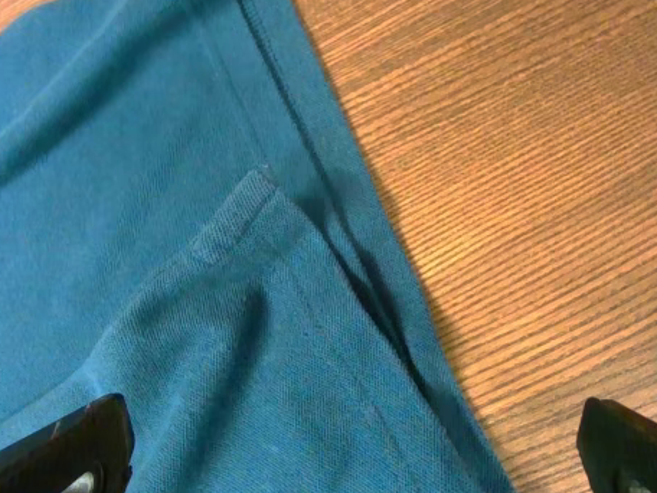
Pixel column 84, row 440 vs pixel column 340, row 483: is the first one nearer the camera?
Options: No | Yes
Yes
